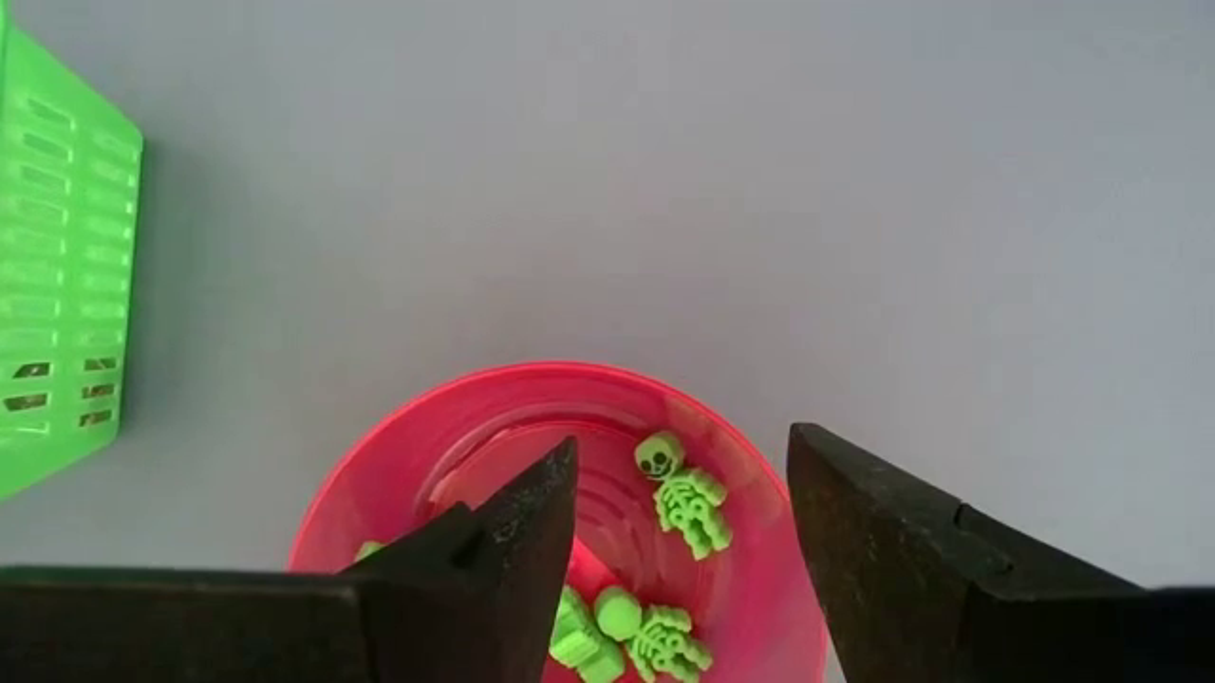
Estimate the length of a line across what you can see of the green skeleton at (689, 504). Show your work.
Actual size ≈ 3.4 cm
Endpoints: (636, 449), (728, 545)
Apparent size = sqrt((728 - 636)^2 + (545 - 449)^2) = 133 px
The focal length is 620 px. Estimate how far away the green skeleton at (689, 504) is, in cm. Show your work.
Distance = focal length * actual size / apparent size = 620 * 3.4 / 133 = 15.8 cm
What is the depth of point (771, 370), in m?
0.18
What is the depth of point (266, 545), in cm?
17.4
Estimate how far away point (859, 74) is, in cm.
18.1
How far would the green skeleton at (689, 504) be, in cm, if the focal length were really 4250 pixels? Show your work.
Distance = focal length * actual size / apparent size = 4250 * 3.4 / 133 = 108.6 cm
